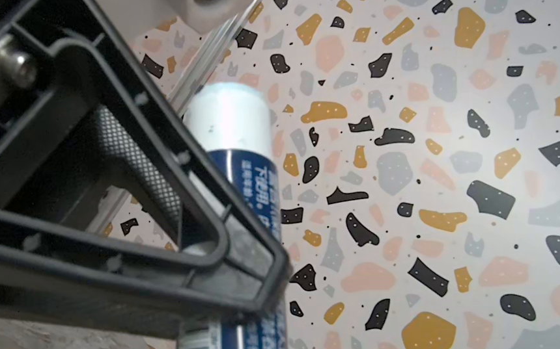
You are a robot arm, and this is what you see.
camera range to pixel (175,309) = 85 millimeters
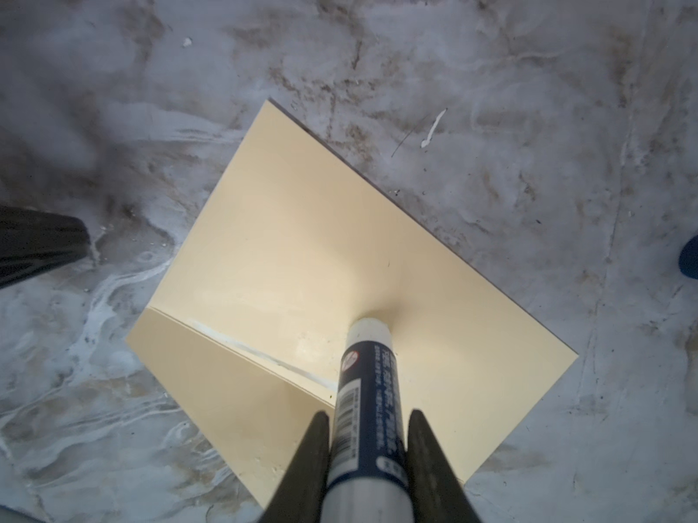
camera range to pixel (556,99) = 134 millimeters
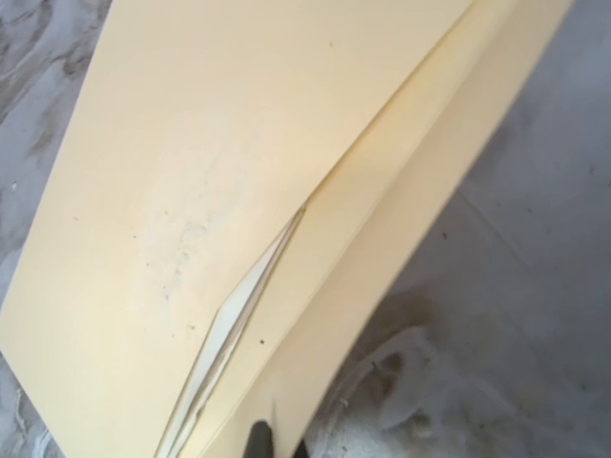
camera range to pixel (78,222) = 175 millimeters
